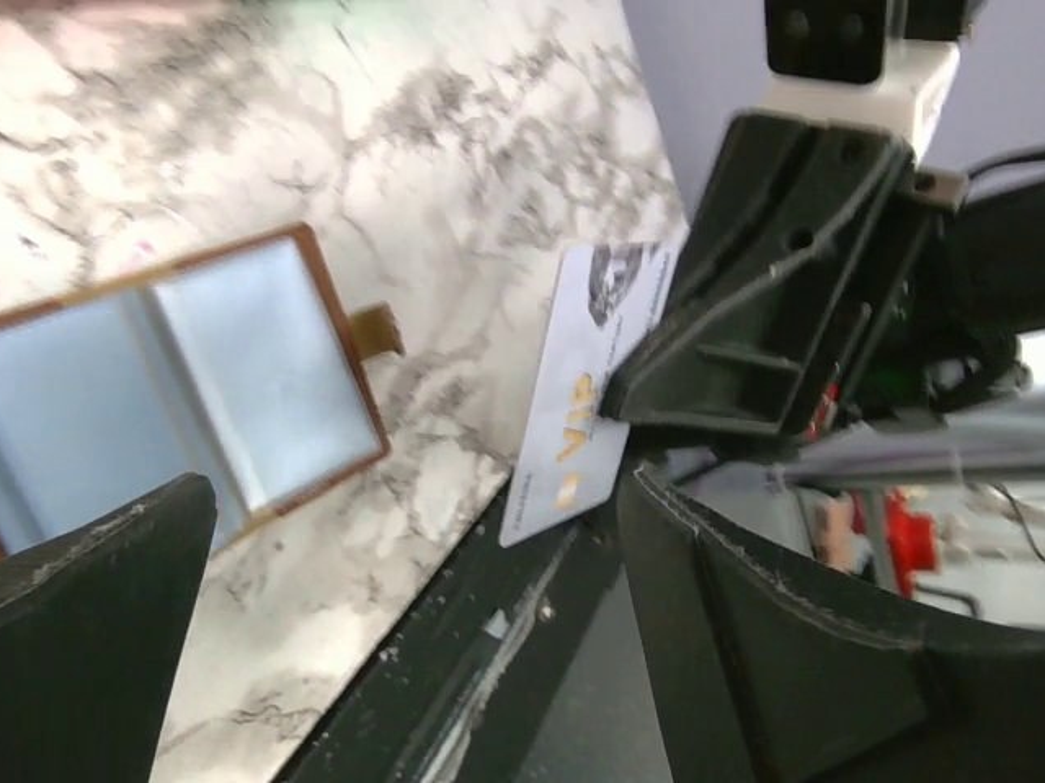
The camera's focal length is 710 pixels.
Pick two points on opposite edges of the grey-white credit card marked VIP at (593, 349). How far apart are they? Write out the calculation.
Physical span ≈ 8.6 cm
Opposite edges: (542, 531), (624, 244)
Span in pixels = √((624 − 542)² + (531 − 244)²) = 298 px
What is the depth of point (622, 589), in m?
0.503
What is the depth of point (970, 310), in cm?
27.3
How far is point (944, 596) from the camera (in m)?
2.428
